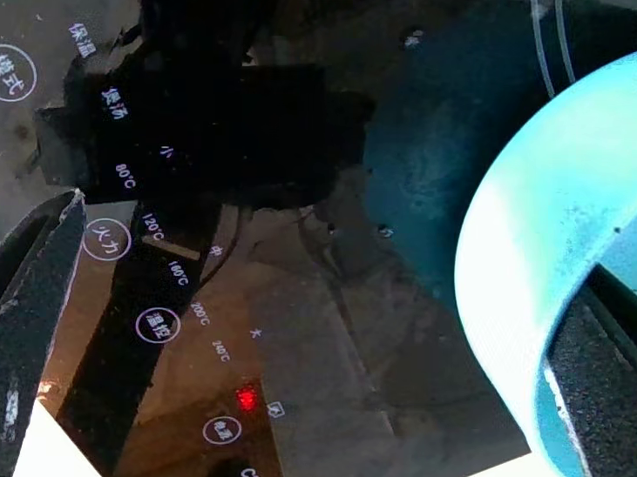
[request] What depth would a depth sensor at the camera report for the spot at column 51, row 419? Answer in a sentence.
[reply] I'd estimate 16.0 cm.
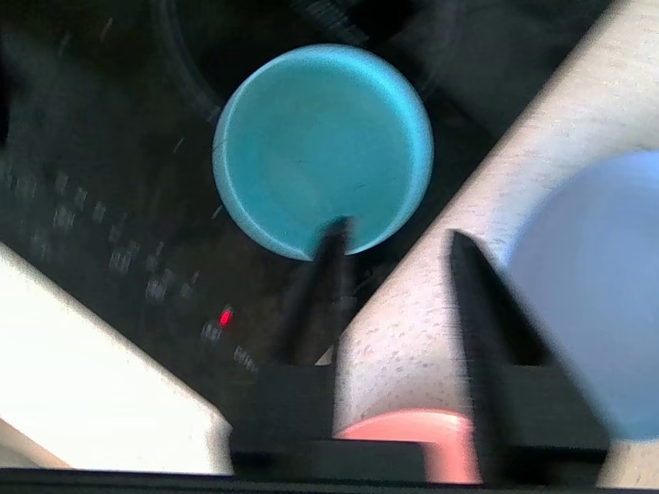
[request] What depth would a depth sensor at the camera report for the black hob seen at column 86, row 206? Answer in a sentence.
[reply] I'd estimate 30.4 cm.
